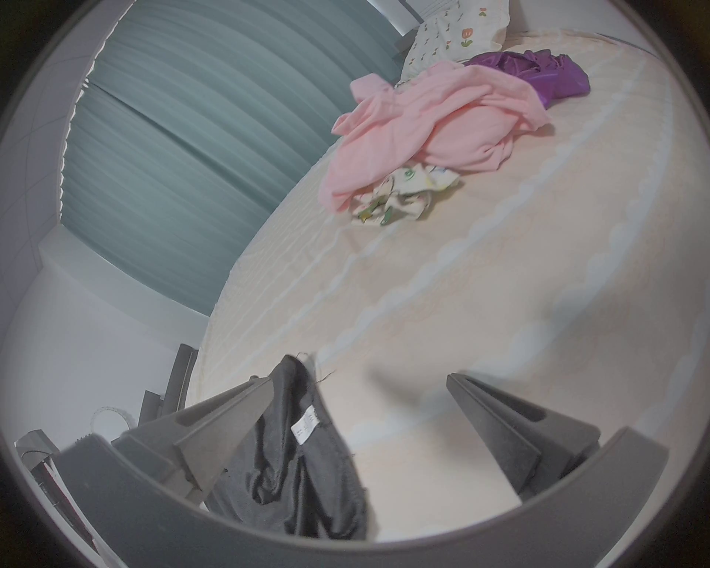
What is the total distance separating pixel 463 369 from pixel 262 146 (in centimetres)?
158.6

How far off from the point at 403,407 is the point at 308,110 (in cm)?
155.9

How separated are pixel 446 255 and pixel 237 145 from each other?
1589mm

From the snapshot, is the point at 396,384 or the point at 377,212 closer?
the point at 396,384

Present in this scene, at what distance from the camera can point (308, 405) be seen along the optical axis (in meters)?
0.150

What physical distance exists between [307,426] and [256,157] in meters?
1.575

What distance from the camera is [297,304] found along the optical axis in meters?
0.262

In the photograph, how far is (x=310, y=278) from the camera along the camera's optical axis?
0.270m

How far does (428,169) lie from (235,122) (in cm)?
152.9

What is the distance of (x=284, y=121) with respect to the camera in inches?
39.68

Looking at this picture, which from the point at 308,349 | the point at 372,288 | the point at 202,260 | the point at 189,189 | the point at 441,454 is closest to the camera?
the point at 441,454

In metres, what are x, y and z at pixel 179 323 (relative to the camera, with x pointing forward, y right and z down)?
(1.747, -2.062, 0.449)

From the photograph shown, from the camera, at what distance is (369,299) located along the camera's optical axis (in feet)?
0.551

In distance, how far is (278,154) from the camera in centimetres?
115.1

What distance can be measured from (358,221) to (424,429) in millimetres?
228

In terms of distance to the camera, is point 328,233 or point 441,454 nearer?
point 441,454

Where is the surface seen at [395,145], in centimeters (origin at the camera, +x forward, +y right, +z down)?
(16.3, 4.1, -13.8)

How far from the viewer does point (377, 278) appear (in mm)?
173

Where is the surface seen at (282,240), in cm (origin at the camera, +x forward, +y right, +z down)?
(51.1, -20.0, -12.3)

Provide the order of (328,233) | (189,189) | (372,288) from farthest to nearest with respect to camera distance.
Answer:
(189,189)
(328,233)
(372,288)

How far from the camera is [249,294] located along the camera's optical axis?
50.1 centimetres

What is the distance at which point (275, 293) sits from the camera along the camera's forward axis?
0.345m

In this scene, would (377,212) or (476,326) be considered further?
(377,212)
